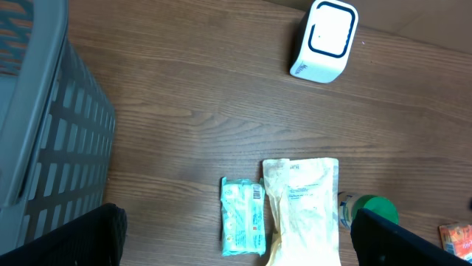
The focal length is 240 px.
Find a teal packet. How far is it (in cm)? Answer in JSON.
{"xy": [243, 192], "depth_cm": 40.3}
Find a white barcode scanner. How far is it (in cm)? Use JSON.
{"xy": [328, 24], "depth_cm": 41.4}
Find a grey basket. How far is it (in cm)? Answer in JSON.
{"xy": [57, 111], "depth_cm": 18.4}
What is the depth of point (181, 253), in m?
0.39
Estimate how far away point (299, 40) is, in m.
0.44
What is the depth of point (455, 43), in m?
0.53
